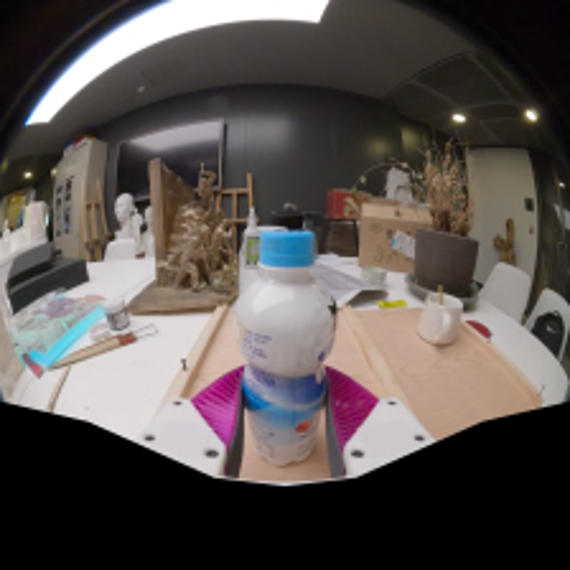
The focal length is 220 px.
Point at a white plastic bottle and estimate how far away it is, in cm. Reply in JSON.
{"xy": [286, 344], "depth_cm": 9.8}
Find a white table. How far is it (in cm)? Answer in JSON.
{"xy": [115, 382], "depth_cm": 23.0}
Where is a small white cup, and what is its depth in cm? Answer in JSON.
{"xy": [441, 321], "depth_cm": 32.6}
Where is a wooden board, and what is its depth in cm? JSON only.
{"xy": [433, 370], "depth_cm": 27.8}
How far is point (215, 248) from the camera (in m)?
0.635
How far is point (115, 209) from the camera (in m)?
1.865
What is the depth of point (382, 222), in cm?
80.8
